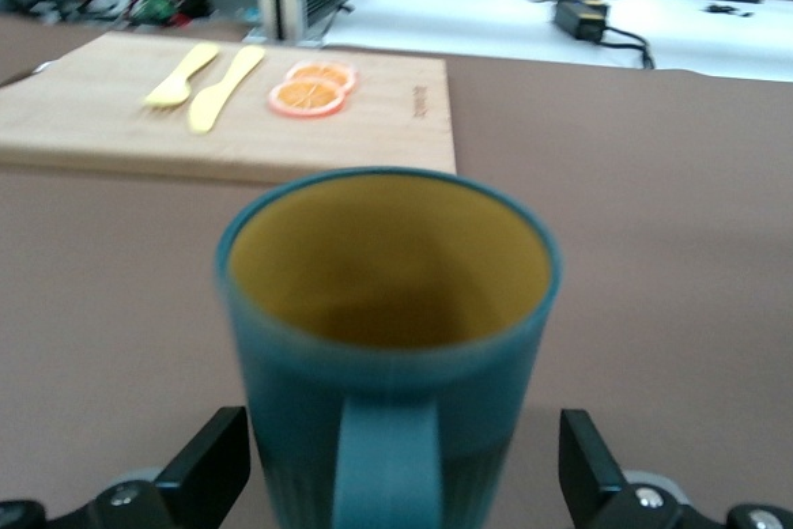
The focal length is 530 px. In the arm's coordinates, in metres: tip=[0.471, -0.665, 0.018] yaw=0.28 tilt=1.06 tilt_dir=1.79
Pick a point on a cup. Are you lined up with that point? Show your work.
Cup: at (388, 294)
Going straight down, the gripper lands at: (400, 483)
Offset right in the picture: about -0.007 m
Offset up in the picture: about 0.023 m
Picture right, in the arm's axes = (cos(yaw), sin(yaw)) = (cos(0.28), sin(0.28)) = (0.961, 0.276)
Picture up, in the arm's axes = (-sin(yaw), cos(yaw)) = (-0.276, 0.961)
Move = offset right * picture right + offset up * picture up = -0.007 * (0.961, 0.276) + 0.023 * (-0.276, 0.961) = (-0.013, 0.020) m
Target = tip + move = (0.471, -0.665) + (-0.013, 0.020) = (0.458, -0.645) m
Length of the move = sqrt((-0.013)^2 + 0.020^2) = 0.024 m
Lined up (within 0.02 m)? 0.024 >= 0.02, so no
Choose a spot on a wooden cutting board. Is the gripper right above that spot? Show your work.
Wooden cutting board: at (76, 114)
Going straight down, the gripper lands at: (400, 483)
Offset right in the picture: about -0.231 m
Offset up in the picture: about 0.243 m
Picture right, in the arm's axes = (cos(yaw), sin(yaw)) = (cos(0.28), sin(0.28)) = (0.961, 0.276)
Picture up, in the arm's axes = (-sin(yaw), cos(yaw)) = (-0.276, 0.961)
Move = offset right * picture right + offset up * picture up = -0.231 * (0.961, 0.276) + 0.243 * (-0.276, 0.961) = (-0.289, 0.170) m
Target = tip + move = (0.471, -0.665) + (-0.289, 0.170) = (0.182, -0.495) m
Length of the move = sqrt((-0.289)^2 + 0.170^2) = 0.335 m
Lined up (within 0.02 m)? 0.335 >= 0.02, so no
